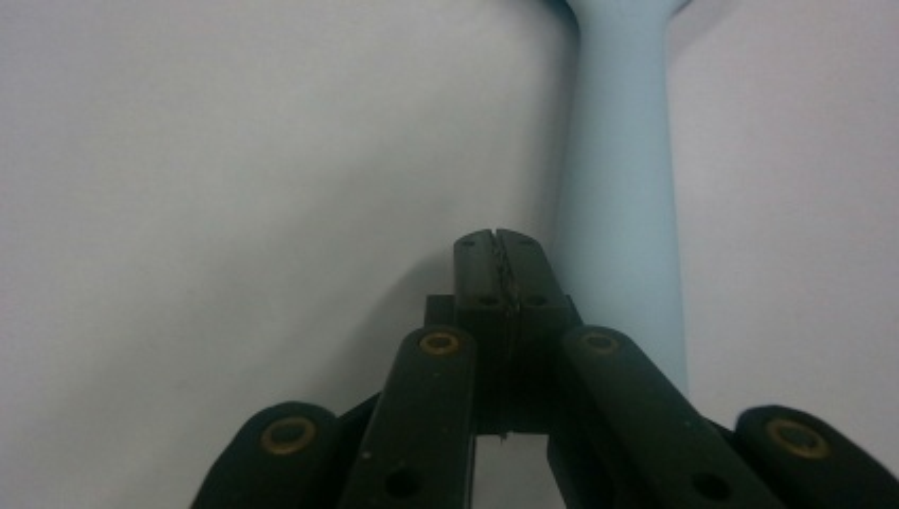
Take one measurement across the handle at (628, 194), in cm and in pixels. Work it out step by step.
Physical size ≈ 2.2 cm
Endpoints: (566, 195), (672, 194)
Size in the image = √((672 - 566)² + (195 - 194)²) = 106 px
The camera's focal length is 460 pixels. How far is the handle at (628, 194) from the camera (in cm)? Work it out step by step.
Depth = focal length · physical size / size in the image = 460 · 2.2 / 106 = 9.5 cm
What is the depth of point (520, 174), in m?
0.125
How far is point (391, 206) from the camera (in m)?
0.124
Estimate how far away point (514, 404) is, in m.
0.080
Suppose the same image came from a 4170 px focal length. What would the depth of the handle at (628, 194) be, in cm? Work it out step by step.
Depth = focal length · physical size / size in the image = 4170 · 2.2 / 106 = 86.5 cm
